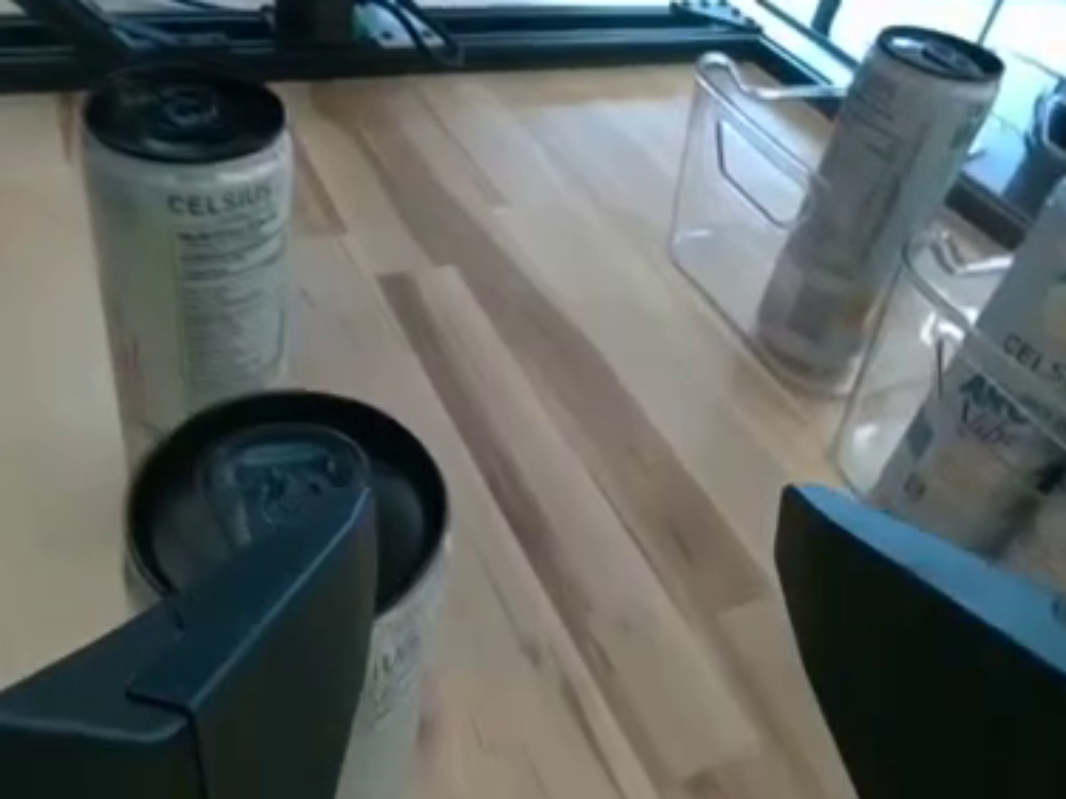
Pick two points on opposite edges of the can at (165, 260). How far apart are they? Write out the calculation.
Physical size ≈ 5.2 cm
Edges: (99, 269), (285, 244)
Apparent size = √((285 - 99)² + (269 - 244)²) = 188 px
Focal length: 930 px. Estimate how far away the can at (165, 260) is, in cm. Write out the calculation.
Distance = focal length × physical size / apparent size = 930 × 5.2 / 188 = 25.7 cm
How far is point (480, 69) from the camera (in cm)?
68.0
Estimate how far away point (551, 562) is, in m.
0.353
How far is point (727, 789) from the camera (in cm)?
29.5
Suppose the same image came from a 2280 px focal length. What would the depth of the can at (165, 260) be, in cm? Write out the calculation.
Distance = focal length × physical size / apparent size = 2280 × 5.2 / 188 = 63.1 cm
